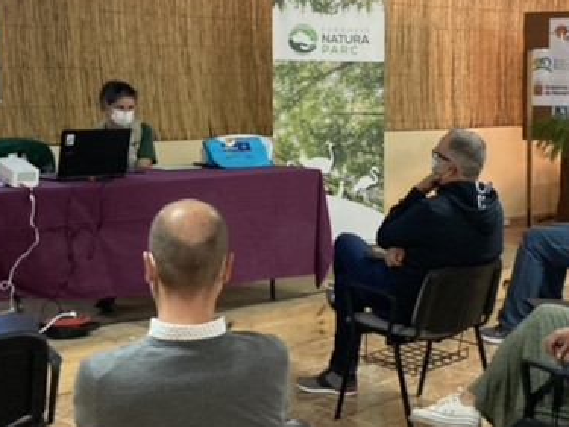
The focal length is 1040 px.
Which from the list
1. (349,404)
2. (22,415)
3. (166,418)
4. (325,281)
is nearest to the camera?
(166,418)

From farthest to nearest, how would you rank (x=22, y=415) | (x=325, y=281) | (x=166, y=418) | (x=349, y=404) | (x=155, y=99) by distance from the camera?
(x=155, y=99) > (x=325, y=281) > (x=349, y=404) > (x=22, y=415) > (x=166, y=418)

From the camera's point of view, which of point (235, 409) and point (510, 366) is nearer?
point (235, 409)

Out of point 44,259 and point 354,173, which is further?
point 354,173

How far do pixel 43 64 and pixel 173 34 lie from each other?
102cm

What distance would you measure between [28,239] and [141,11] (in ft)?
9.96

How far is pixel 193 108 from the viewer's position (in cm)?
765

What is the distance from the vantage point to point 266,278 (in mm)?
5495

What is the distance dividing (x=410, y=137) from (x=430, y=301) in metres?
5.22

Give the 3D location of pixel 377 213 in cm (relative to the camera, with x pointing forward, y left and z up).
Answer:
(758, -68, 0)

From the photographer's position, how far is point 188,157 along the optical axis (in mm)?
7645

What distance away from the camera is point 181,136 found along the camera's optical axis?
7.60m

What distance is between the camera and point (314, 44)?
7.25 metres

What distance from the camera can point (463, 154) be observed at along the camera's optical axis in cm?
397

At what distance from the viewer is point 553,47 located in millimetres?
8555

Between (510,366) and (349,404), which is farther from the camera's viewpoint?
(349,404)

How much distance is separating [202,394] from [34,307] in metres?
3.69

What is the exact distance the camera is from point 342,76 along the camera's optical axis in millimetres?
7307

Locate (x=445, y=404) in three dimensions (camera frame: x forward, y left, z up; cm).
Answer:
(333, -52, -61)

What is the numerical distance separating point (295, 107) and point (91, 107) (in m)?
1.38

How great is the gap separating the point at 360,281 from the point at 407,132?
4.80 meters

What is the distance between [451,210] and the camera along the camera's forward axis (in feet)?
12.9

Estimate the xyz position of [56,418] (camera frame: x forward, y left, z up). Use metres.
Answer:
(4.42, 0.94, -0.84)
